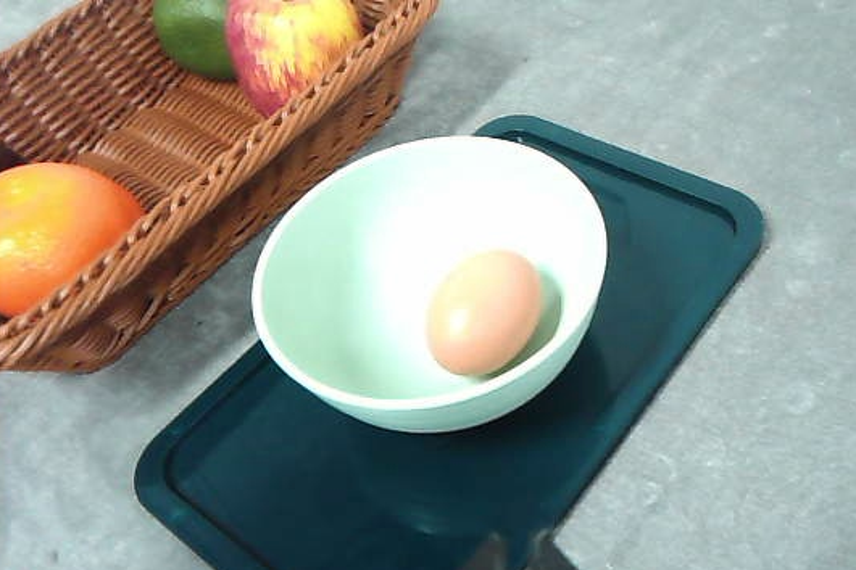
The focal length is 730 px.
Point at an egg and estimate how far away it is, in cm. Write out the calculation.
Position in the image: (482, 311)
Opposite edges: (454, 372), (513, 253)
Size in the image = sqrt((513 - 454)^2 + (372 - 253)^2) = 133 px
True size: about 5.3 cm
Distance from the camera = focal length * true size / size in the image = 730 * 5.3 / 133 = 29.1 cm
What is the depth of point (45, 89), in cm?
40.6
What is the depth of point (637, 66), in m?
0.414
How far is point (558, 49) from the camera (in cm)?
43.3
